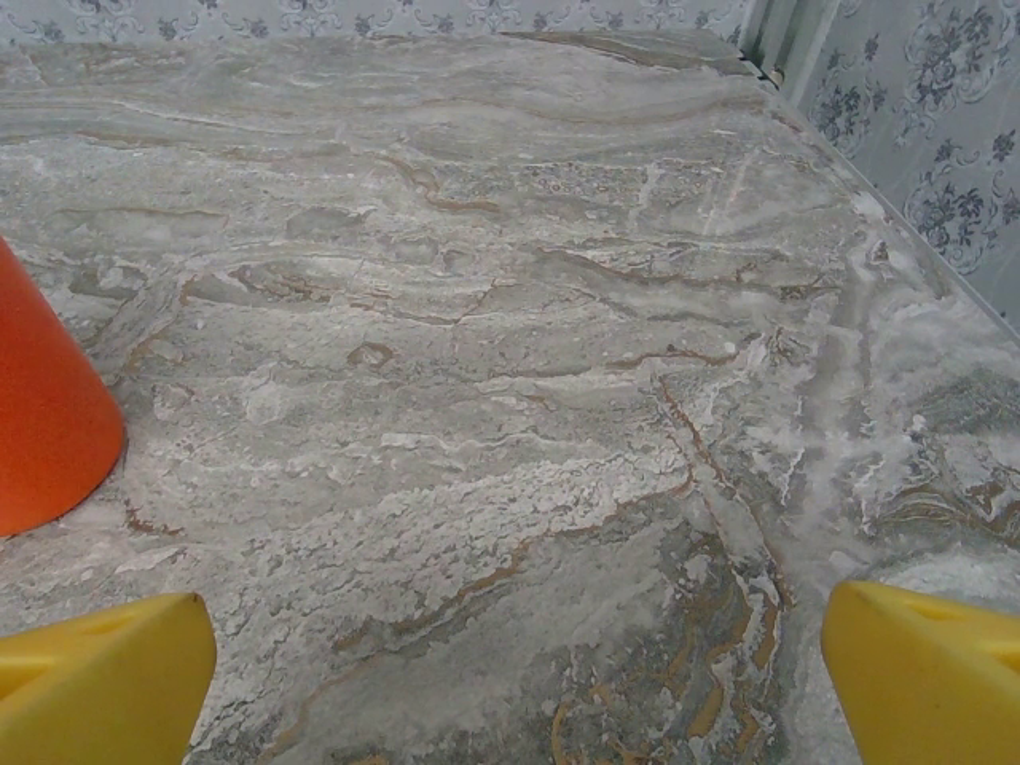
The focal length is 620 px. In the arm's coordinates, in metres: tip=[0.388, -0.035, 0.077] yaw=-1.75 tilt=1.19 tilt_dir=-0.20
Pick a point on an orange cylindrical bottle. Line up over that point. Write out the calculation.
Orange cylindrical bottle: pixel (61, 426)
Going straight down, the gripper lands at: (507, 727)
Gap right in the image ≈ -0.111 m
Gap up in the image ≈ 0.060 m
Image right, in the arm's axes = (cos(yaw), sin(yaw)) = (cos(-1.75), sin(-1.75)) = (-0.178, -0.984)
Image up, in the arm's axes = (-sin(yaw), cos(yaw)) = (0.984, -0.178)
Move = gap right * image right + gap up * image up = -0.111 * (-0.178, -0.984) + 0.060 * (0.984, -0.178) = (0.079, 0.099) m
Goal = tip + move = (0.388, -0.035) + (0.079, 0.099) = (0.467, 0.064) m
Distance to move = sqrt(0.079^2 + 0.099^2) = 0.127 m
Lined up before the move (within 0.02 m)? 0.127 >= 0.02, so no
